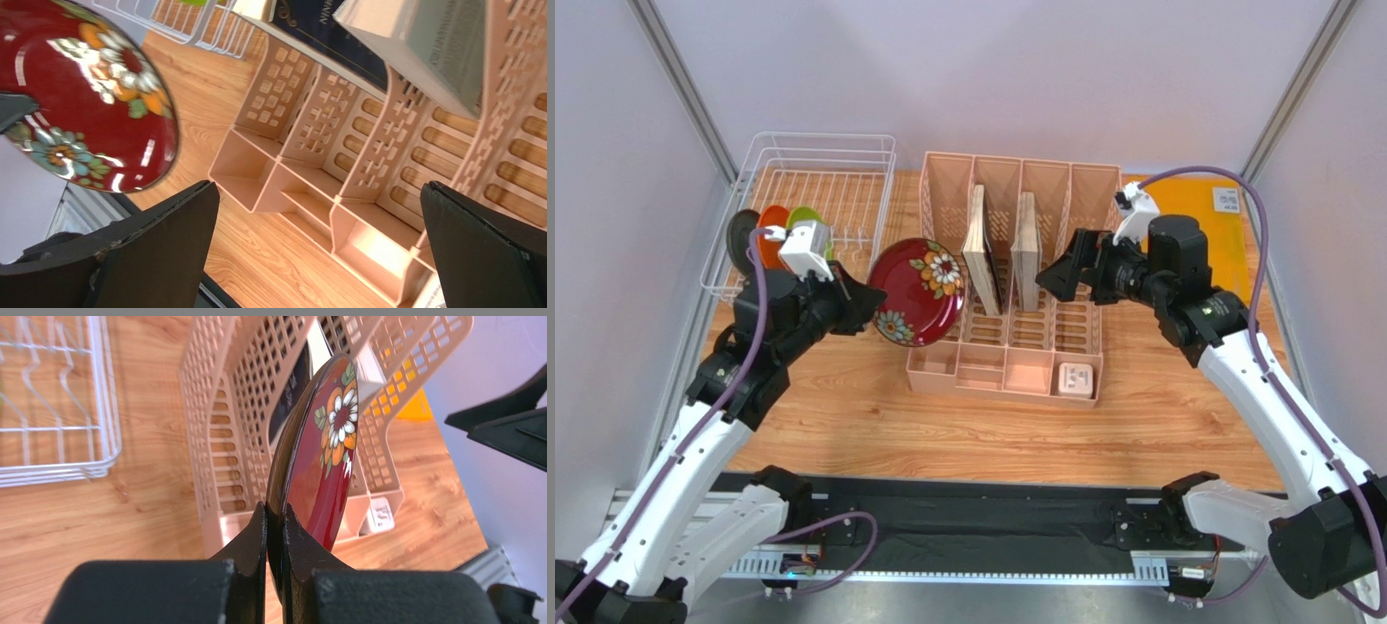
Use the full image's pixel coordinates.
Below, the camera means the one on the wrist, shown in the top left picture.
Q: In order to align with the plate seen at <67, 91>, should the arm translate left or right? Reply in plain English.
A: Relative to the gripper, the plate seen at <67, 91> is on the left.
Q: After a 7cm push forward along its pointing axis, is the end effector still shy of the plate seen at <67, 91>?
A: Yes
